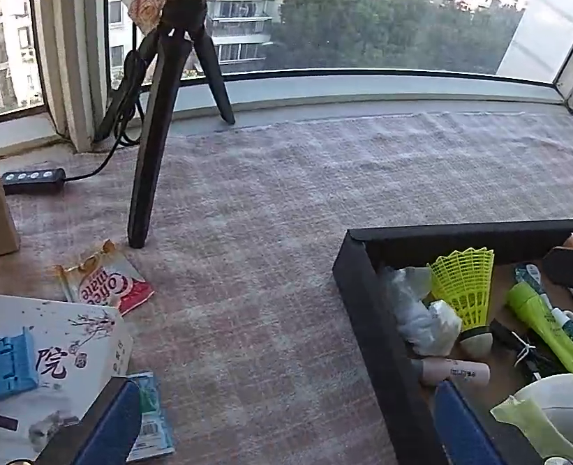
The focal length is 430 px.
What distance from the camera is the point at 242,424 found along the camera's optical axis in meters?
0.241

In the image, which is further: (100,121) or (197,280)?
(100,121)

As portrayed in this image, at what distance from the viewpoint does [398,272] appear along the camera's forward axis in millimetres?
294

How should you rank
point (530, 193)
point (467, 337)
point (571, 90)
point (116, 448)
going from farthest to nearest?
point (571, 90)
point (530, 193)
point (467, 337)
point (116, 448)

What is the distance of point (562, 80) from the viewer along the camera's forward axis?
71.6cm

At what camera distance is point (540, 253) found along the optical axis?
37.1 cm

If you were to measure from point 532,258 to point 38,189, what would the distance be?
0.464 meters

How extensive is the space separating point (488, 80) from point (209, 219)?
56.4 cm

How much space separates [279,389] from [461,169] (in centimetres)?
34.3

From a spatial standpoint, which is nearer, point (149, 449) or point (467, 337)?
point (149, 449)

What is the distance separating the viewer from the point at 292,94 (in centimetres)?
48.0

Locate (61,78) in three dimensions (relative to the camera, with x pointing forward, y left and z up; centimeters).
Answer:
(32.9, 20.0, 14.1)

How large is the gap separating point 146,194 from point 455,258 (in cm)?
23.1

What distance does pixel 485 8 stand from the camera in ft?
1.739

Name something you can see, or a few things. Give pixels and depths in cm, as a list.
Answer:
- white booklet (51, 369): 19.7 cm
- red-and-white sachet (106, 284): 28.5 cm

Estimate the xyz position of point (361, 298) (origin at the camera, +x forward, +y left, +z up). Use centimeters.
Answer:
(28.6, -5.1, -4.4)

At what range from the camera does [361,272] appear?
281mm

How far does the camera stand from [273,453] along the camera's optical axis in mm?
231
